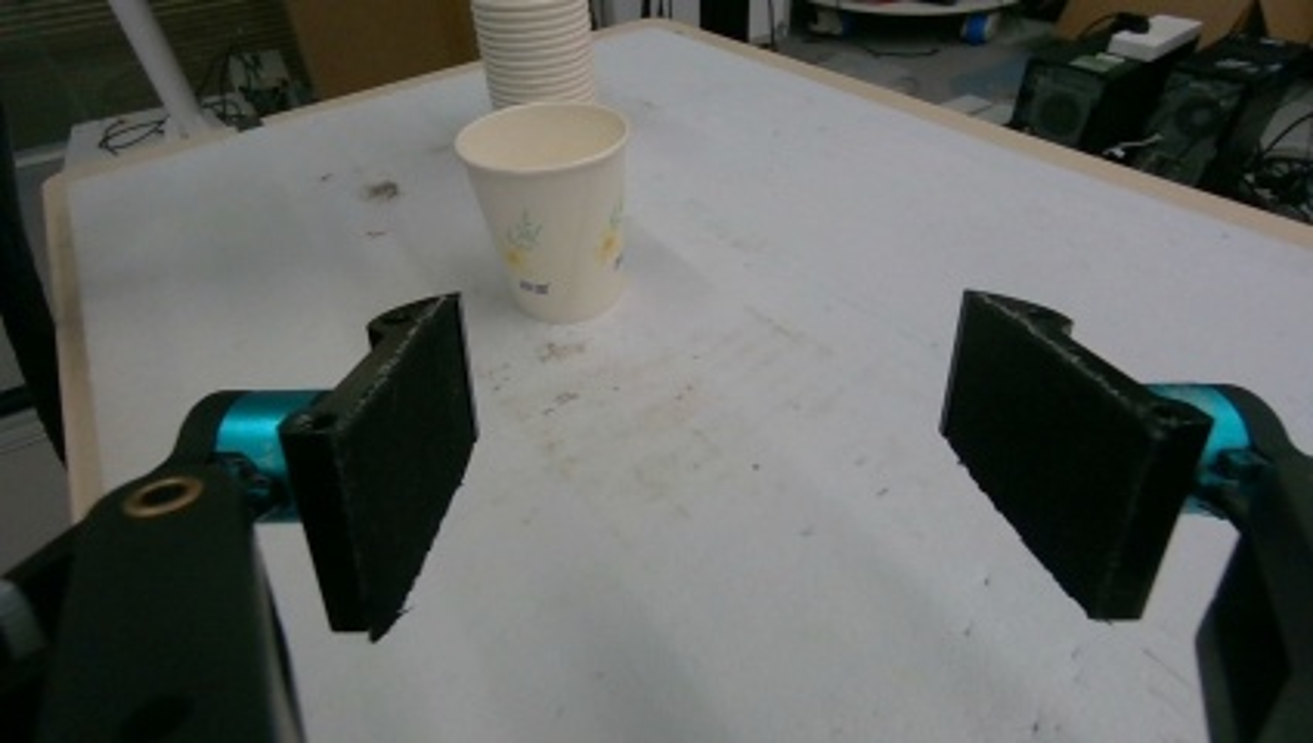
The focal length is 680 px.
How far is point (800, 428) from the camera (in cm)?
25.8
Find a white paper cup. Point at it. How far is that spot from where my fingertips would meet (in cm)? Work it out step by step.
Where the fingertips would meet: pixel (709, 409), depth ≈ 11.2 cm
White paper cup: pixel (540, 150), depth ≈ 31.1 cm
Ahead = object depth - fingertip depth = 31.1 - 11.2 = 19.9 cm
Right of the fingertips ≈ -6.2 cm
Down from the fingertips ≈ -10.8 cm
Straight-line distance = √(ahead² + right² + down²) = √(19.9² + (-6.2)² + (-10.8)²) = 23.5 cm
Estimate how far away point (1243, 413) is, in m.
0.079
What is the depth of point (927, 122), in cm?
46.3
